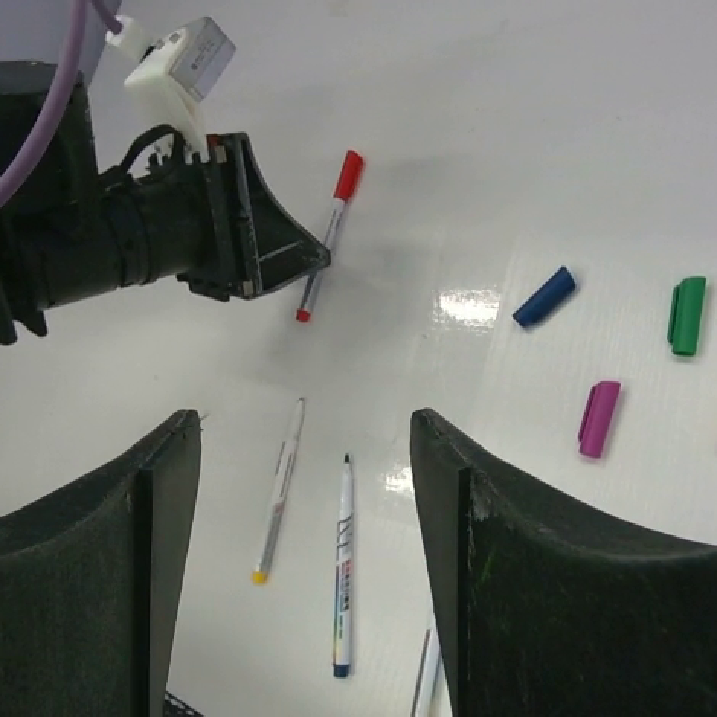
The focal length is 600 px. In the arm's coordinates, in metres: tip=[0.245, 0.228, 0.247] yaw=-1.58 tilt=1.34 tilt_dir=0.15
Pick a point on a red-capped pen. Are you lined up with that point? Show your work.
Red-capped pen: at (351, 168)
Spot straight below the gripper: (541, 523)
Gap right in the picture ≈ -0.099 m
Gap up in the picture ≈ 0.274 m
Picture right, in the arm's axes = (cos(yaw), sin(yaw)) = (cos(-1.58), sin(-1.58)) = (-0.009, -1.000)
Picture up, in the arm's axes = (-sin(yaw), cos(yaw)) = (1.000, -0.009)
Move = gap right × picture right + gap up × picture up = -0.099 × (-0.009, -1.000) + 0.274 × (1.000, -0.009) = (0.275, 0.097) m
New position = tip + move = (0.245, 0.228) + (0.275, 0.097) = (0.520, 0.325) m
Length of the move = √(0.275² + 0.097²) = 0.292 m
Lined up (within 0.02 m)? 0.292 ≥ 0.02, so no
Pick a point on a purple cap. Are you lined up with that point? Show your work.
Purple cap: at (601, 400)
Spot straight below the gripper: (541, 523)
Gap right in the picture ≈ 0.042 m
Gap up in the picture ≈ 0.060 m
Picture right, in the arm's axes = (cos(yaw), sin(yaw)) = (cos(-1.58), sin(-1.58)) = (-0.009, -1.000)
Picture up, in the arm's axes = (-sin(yaw), cos(yaw)) = (1.000, -0.009)
Move = gap right × picture right + gap up × picture up = 0.042 × (-0.009, -1.000) + 0.060 × (1.000, -0.009) = (0.060, -0.043) m
New position = tip + move = (0.245, 0.228) + (0.060, -0.043) = (0.305, 0.185) m
Length of the move = √(0.060² + (-0.043)²) = 0.074 m
Lined up (within 0.02 m)? 0.074 ≥ 0.02, so no
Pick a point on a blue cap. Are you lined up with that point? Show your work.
Blue cap: at (559, 289)
Spot straight below the gripper: (541, 523)
Gap right in the picture ≈ 0.032 m
Gap up in the picture ≈ 0.130 m
Picture right, in the arm's axes = (cos(yaw), sin(yaw)) = (cos(-1.58), sin(-1.58)) = (-0.009, -1.000)
Picture up, in the arm's axes = (-sin(yaw), cos(yaw)) = (1.000, -0.009)
Move = gap right × picture right + gap up × picture up = 0.032 × (-0.009, -1.000) + 0.130 × (1.000, -0.009) = (0.130, -0.033) m
New position = tip + move = (0.245, 0.228) + (0.130, -0.033) = (0.375, 0.195) m
Length of the move = √(0.130² + (-0.033)²) = 0.134 m
Lined up (within 0.02 m)? 0.134 ≥ 0.02, so no
